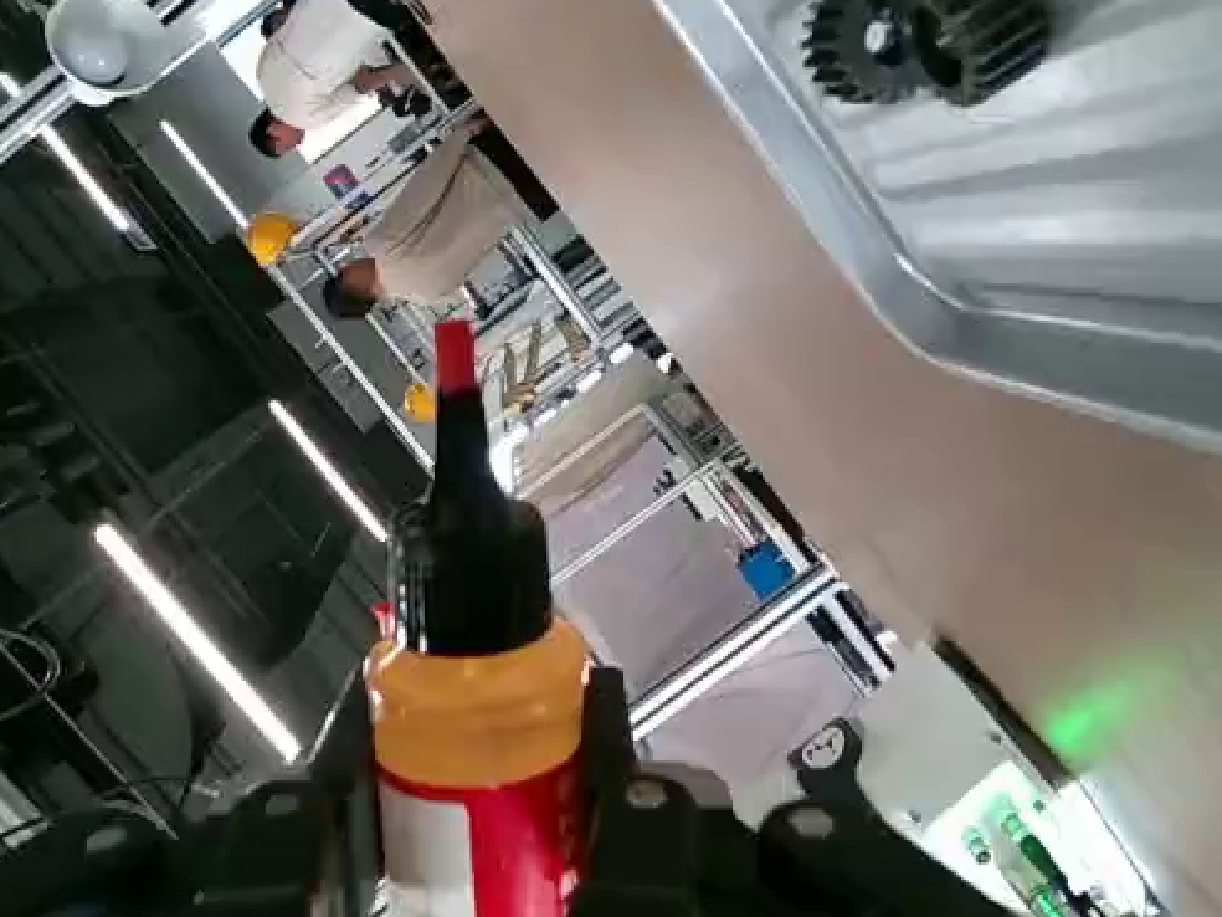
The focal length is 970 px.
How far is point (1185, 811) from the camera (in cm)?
40.0
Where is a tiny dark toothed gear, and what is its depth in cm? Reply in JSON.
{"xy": [860, 75], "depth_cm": 15.6}
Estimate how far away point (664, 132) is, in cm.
42.0
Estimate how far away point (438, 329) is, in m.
0.132
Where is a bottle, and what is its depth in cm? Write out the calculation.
Location: (480, 674)
Endpoints: (381, 641), (582, 641)
Size in pixels = 582 - 381 = 201 px
True size ≈ 2.8 cm
Depth = focal length · true size / size in pixels = 970 · 2.8 / 201 = 13.5 cm
